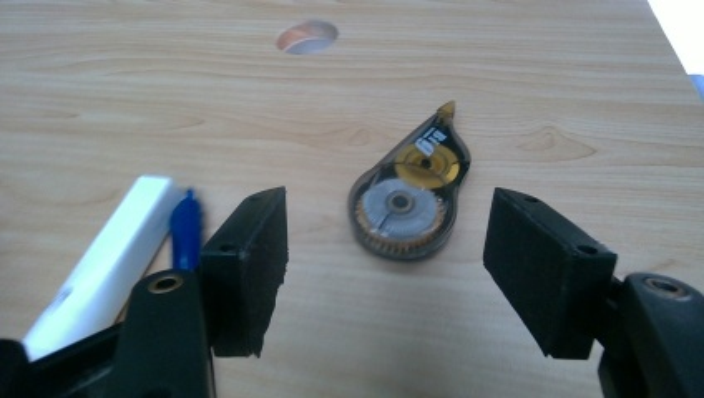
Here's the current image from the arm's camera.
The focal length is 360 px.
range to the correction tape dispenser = 16 cm.
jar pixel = Not found.
